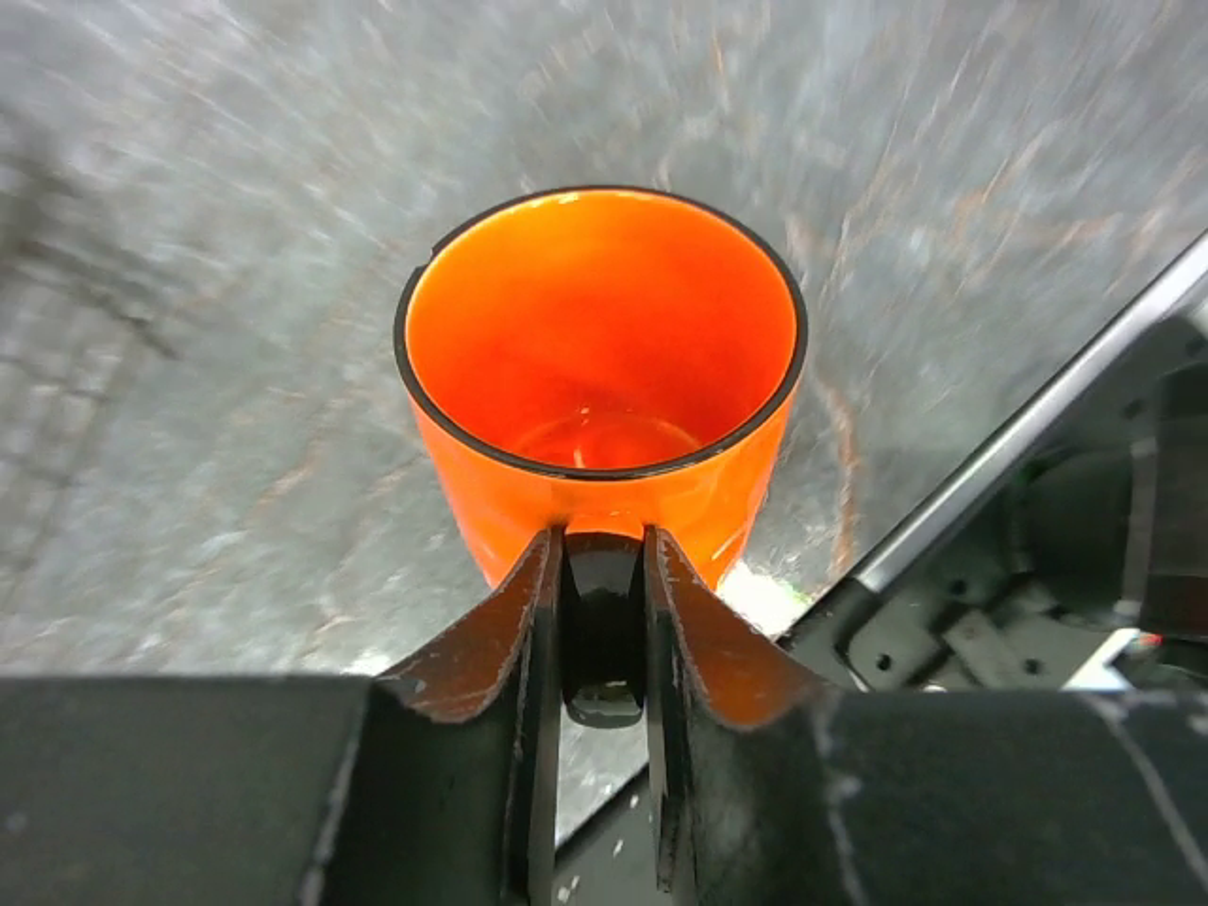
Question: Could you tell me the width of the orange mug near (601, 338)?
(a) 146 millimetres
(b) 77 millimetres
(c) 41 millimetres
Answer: b

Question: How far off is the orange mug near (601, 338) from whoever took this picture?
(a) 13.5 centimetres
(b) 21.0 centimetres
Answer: b

